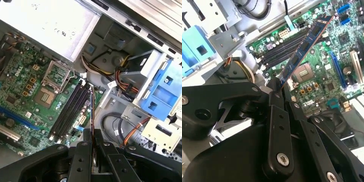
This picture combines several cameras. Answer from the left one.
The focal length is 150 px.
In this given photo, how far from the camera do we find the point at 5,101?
1.142 feet

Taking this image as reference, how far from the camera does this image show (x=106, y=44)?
37.3 cm

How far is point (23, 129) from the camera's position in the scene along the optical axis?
14.15 inches

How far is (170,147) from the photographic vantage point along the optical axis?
9.52 inches

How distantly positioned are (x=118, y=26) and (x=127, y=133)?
0.930 ft

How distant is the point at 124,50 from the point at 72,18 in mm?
188

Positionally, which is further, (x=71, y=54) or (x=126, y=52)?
(x=126, y=52)

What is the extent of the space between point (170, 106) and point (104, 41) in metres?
0.22

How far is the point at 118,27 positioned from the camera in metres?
0.22

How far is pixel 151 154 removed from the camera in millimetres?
104

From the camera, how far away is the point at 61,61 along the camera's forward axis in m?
0.33

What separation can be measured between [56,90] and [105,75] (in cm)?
12.3

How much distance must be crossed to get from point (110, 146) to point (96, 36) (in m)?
0.31

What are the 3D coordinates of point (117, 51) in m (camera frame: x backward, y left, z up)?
(-0.376, -0.065, 0.097)

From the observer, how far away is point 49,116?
36.3 cm

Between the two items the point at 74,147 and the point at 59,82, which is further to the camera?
the point at 59,82

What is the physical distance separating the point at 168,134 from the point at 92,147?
15.9 centimetres

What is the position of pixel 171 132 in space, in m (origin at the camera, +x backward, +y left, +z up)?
(-0.240, -0.126, -0.065)

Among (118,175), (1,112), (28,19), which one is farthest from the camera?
(1,112)

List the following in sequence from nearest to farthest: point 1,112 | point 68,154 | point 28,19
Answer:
point 68,154 → point 28,19 → point 1,112

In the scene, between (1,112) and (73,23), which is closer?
(73,23)

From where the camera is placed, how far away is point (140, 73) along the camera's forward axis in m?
0.23

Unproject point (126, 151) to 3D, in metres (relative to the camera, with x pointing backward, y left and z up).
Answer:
(-0.108, -0.025, -0.044)
